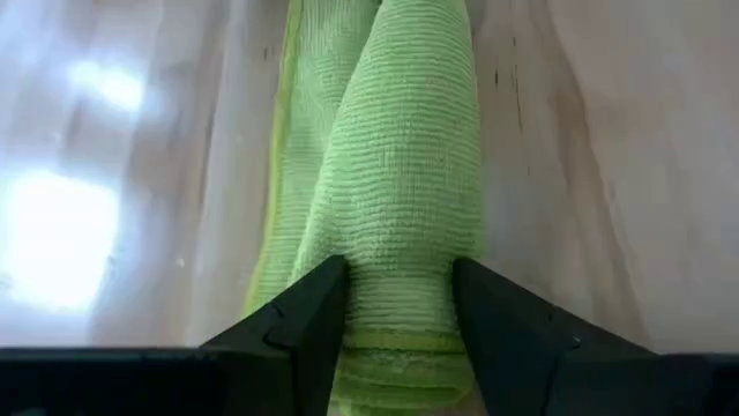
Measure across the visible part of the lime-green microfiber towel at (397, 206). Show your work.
Actual size ~ 6.8 cm
Endpoints: (270, 199), (480, 211)
Size in pixels = sqrt((480 - 270)**2 + (211 - 199)**2) = 210 px
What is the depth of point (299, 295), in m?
0.079
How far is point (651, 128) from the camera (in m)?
0.105
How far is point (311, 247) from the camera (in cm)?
10.9
